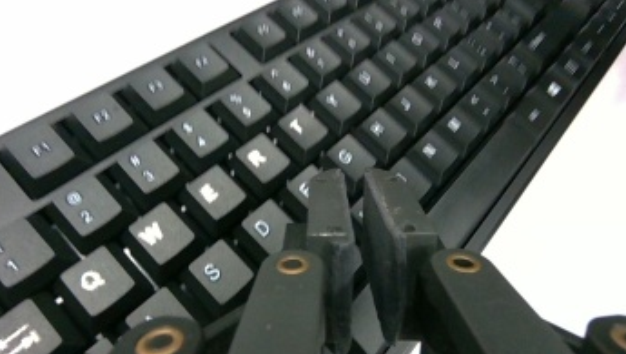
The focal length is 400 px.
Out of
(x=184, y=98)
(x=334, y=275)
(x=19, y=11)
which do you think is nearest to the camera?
(x=334, y=275)

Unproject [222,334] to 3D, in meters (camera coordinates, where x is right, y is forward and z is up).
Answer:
(-0.015, 0.066, -0.026)

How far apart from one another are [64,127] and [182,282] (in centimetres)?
6.1

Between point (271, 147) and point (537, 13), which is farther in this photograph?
point (537, 13)

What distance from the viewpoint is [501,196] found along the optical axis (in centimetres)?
14.9

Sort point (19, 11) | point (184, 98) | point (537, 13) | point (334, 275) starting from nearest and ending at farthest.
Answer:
point (334, 275) → point (184, 98) → point (19, 11) → point (537, 13)

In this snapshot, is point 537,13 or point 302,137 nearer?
point 302,137

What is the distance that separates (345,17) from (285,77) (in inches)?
1.99

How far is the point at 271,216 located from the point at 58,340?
60 mm

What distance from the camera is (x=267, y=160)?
0.418ft

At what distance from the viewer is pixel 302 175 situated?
128 mm

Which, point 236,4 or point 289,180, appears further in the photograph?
point 236,4

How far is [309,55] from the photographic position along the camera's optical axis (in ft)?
0.50

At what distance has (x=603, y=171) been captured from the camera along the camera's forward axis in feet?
0.62

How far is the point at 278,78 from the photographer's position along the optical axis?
14.3cm

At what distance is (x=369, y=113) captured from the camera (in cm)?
15.1

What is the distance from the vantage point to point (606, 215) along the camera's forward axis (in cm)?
17.6

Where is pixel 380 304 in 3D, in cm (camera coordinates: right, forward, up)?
(1.5, 8.7, -2.8)

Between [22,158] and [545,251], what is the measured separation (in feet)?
0.61

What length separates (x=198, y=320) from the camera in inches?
4.04

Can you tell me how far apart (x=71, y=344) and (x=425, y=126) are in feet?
0.43

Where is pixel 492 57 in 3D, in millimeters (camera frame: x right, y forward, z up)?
(84, 181, 56)
